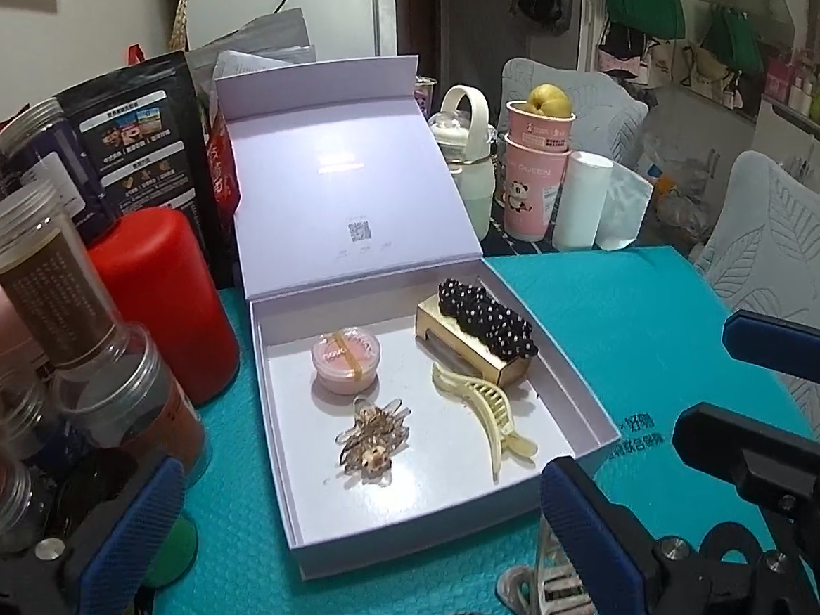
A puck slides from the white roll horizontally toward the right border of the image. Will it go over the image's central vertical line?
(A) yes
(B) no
B
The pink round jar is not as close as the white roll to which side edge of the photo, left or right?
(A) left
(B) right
B
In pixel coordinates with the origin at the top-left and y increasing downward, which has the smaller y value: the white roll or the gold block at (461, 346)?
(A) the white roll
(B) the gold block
A
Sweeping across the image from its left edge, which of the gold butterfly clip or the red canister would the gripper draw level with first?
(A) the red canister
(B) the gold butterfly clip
A
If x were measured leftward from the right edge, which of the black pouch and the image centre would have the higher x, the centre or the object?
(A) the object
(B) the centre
A
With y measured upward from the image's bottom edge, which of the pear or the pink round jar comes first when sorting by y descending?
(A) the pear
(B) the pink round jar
A
